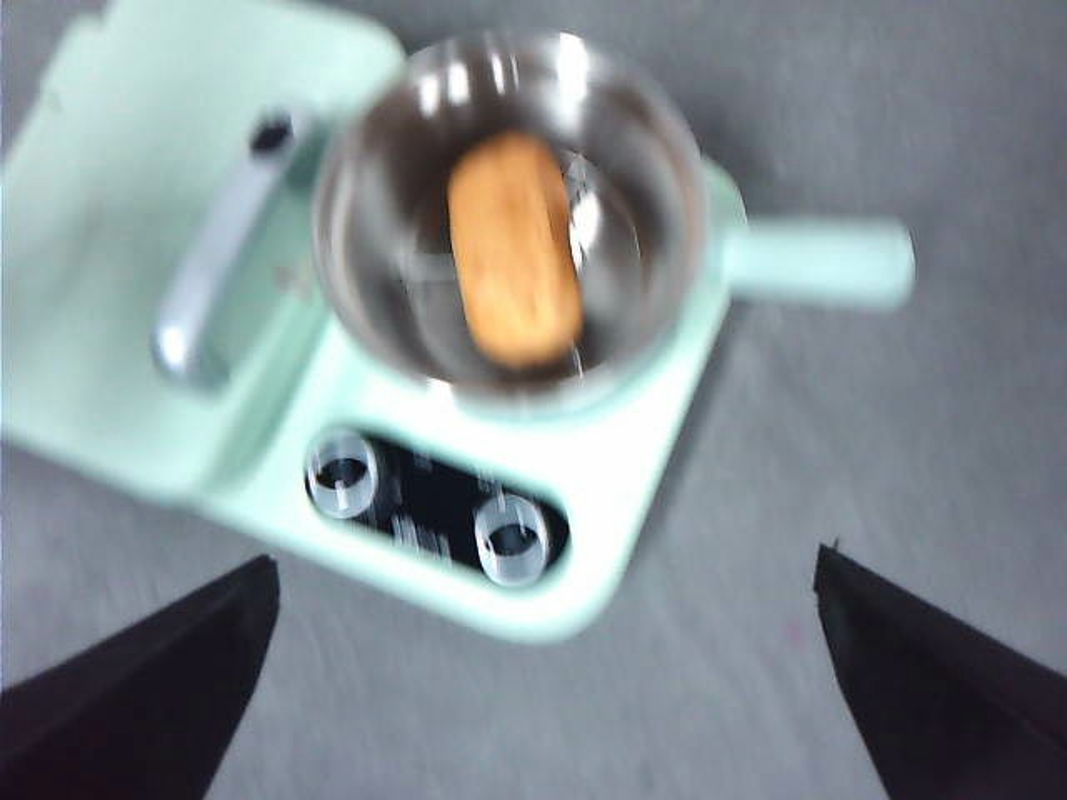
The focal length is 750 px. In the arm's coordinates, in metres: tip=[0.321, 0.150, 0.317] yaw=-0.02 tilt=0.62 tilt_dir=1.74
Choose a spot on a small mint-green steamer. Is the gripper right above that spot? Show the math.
Small mint-green steamer: pixel (584, 475)
Going straight down, the gripper lands at: (611, 581)
Gap right in the image ~ -0.012 m
Gap up in the image ~ 0.049 m
Image right, in the arm's axes = (cos(yaw), sin(yaw)) = (cos(-0.02), sin(-0.02)) = (1.000, -0.020)
Image up, in the arm's axes = (-sin(yaw), cos(yaw)) = (0.020, 1.000)
Move = gap right * image right + gap up * image up = -0.012 * (1.000, -0.020) + 0.049 * (0.020, 1.000) = (-0.011, 0.049) m
New position = tip + move = (0.321, 0.150) + (-0.011, 0.049) = (0.310, 0.199) m
Distance to move = sqrt((-0.011)**2 + 0.049**2) = 0.050 m
Lined up (within 0.02 m)? 0.050 >= 0.02, so no
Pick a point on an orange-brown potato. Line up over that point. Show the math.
Orange-brown potato: pixel (514, 249)
Going straight down, the gripper lands at: (611, 581)
Gap right in the image ~ -0.031 m
Gap up in the image ~ 0.124 m
Image right, in the arm's axes = (cos(yaw), sin(yaw)) = (cos(-0.02), sin(-0.02)) = (1.000, -0.020)
Image up, in the arm's axes = (-sin(yaw), cos(yaw)) = (0.020, 1.000)
Move = gap right * image right + gap up * image up = -0.031 * (1.000, -0.020) + 0.124 * (0.020, 1.000) = (-0.029, 0.125) m
New position = tip + move = (0.321, 0.150) + (-0.029, 0.125) = (0.292, 0.275) m
Distance to move = sqrt((-0.029)**2 + 0.125**2) = 0.128 m
Lined up before the move (within 0.02 m)? 0.128 >= 0.02, so no
